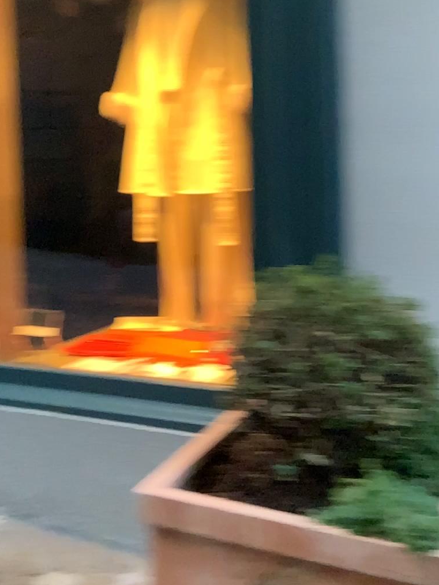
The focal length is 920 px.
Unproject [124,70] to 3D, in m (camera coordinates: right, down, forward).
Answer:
(-0.34, -0.79, 3.23)

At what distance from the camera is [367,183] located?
2.31 m

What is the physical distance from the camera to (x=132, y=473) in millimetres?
2770

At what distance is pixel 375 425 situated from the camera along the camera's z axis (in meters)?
1.80

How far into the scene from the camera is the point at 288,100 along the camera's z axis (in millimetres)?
2355

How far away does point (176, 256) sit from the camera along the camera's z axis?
10.3ft

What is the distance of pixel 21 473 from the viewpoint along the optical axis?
291 centimetres

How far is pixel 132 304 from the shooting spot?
10.4 feet

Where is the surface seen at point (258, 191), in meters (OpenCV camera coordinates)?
(0.10, -0.26, 2.39)

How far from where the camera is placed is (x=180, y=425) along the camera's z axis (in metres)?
2.63

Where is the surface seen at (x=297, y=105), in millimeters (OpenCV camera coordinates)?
(203, -482, 2358)

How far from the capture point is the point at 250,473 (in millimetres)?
1834

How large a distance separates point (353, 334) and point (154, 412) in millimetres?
1048
